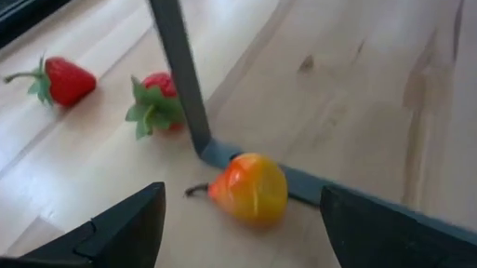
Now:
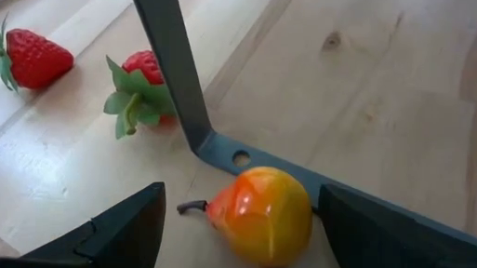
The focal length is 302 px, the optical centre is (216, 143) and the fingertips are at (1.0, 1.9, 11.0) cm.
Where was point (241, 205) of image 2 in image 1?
[233, 181]
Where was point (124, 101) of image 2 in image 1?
[142, 111]
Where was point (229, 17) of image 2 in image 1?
[225, 45]
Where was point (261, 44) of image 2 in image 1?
[250, 67]
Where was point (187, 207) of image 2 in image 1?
[193, 189]
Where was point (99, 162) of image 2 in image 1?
[120, 160]
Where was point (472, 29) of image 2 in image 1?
[415, 54]
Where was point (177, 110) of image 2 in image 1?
[185, 115]
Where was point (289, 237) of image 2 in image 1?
[268, 201]
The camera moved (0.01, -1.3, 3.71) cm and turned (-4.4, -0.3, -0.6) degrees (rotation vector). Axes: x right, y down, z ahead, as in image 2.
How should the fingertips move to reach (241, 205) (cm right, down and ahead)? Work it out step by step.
Match in image 1: (233, 181)
Lens distortion: small
Corrected for the turn = (233, 181) rotated by (4.4, 0.3, 0.6) degrees = (234, 158)
Shift in y = 158 − 205 = -47 px
Pixels from centre = 158 − 143 = 15 px
Depth = (focal length × move down − pixels from centre × move ahead) / shift = (302 × (-1.3) − 15 × 3.71) / (-47) = (-392.6 − 55.65) / (-47) = -448.25 / (-47) = 9.5 cm
Right of the camera = (x − centre x) × depth / focal length = (241 − 216) × 9.5 / 302 = 0.8 cm
Down from the camera = (y − centre y) × depth / focal length = (205 − 143) × 9.5 / 302 = 2.0 cm
From the fingertips = (right, down, depth) − fingertips = (0.8, 2.0, 9.5) − (1.0, 1.9, 11.0) = (-0.2, 0.1, -1.5) cm
If I closed now, would that point be between the fingertips? yes
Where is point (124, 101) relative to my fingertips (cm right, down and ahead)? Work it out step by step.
Match in image 1: (142, 111)
Lens distortion: small
Corrected for the turn = (142, 111) rotated by (4.4, 0.3, 0.6) degrees = (143, 87)
Shift in x = 143 − 124 = 19 px
Pixels from centre = 143 − 216 = -73 px
Depth = (focal length × move right − pixels from centre × move ahead) / shift = (302 × 0.01 − (-73) × 3.71) / 19 = (3.02 − (-270.83)) / 19 = 273.85 / 19 = 14.4 cm
Right of the camera = (x − centre x) × depth / focal length = (124 − 216) × 14.4 / 302 = -4.4 cm
Down from the camera = (y − centre y) × depth / focal length = (101 − 143) × 14.4 / 302 = -2.0 cm
From the fingertips = (right, down, depth) − fingertips = (-4.4, -2.0, 14.4) − (1.0, 1.9, 11.0) = (-5.4, -3.9, 3.4) cm
If I closed now, would that point be between the fingertips? no
